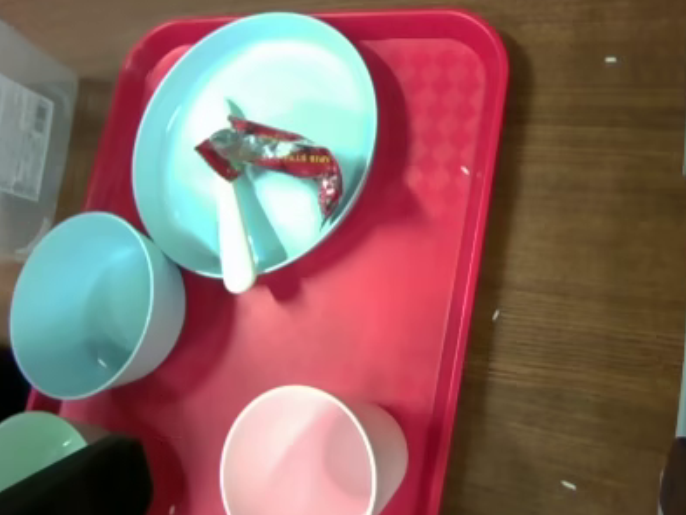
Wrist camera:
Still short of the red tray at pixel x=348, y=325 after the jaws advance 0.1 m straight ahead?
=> Yes.
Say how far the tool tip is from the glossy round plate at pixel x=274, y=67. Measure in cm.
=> It measures 35.8 cm.
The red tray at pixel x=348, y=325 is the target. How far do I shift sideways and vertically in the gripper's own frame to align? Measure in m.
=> Move 0.033 m left and 0.110 m down.
